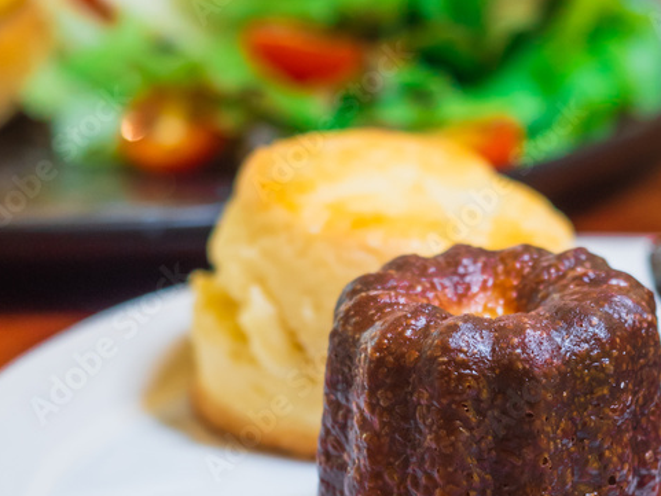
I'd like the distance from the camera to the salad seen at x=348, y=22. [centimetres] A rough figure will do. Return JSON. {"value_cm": 48}
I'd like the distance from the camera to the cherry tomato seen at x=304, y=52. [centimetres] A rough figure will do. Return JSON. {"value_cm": 46}
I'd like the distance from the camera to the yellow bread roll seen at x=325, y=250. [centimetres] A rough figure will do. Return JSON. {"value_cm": 30}
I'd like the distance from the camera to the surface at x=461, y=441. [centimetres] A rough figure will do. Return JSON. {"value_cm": 26}
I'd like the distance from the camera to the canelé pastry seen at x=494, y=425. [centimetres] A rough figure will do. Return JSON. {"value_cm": 26}
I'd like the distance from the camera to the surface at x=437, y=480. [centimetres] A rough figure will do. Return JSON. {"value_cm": 26}
